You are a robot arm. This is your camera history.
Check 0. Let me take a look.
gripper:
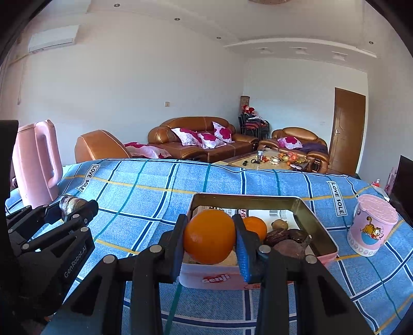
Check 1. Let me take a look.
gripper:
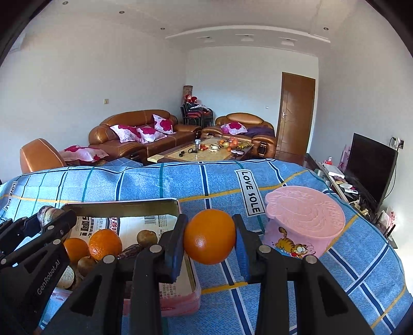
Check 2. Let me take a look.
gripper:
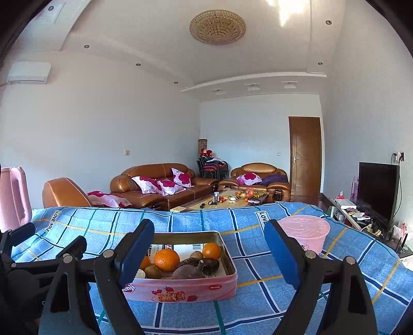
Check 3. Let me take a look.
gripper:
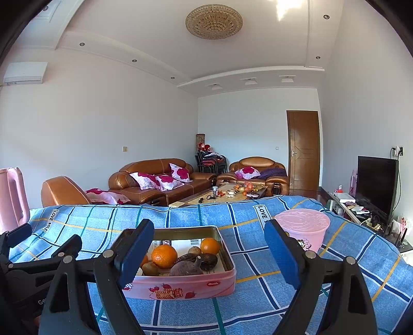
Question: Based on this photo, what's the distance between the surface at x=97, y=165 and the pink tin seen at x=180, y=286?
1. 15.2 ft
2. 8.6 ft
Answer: 2

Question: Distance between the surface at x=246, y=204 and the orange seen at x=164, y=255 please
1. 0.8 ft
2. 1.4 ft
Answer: 1

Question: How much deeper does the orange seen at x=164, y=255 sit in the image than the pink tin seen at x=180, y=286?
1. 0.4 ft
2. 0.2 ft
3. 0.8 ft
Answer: 2

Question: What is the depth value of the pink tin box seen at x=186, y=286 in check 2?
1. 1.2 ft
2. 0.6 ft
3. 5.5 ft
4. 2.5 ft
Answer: 2

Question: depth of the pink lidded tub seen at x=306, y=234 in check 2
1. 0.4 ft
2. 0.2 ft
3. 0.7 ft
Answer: 3

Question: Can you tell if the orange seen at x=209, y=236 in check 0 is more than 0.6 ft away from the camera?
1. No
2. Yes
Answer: 1

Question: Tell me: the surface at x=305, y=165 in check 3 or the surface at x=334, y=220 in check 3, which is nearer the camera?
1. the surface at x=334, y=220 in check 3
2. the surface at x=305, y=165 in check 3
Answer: 1

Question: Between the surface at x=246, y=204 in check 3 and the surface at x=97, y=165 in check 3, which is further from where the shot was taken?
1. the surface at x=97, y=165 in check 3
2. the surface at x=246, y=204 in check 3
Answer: 1

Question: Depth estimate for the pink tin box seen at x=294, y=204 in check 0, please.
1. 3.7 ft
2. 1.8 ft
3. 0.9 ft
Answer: 3

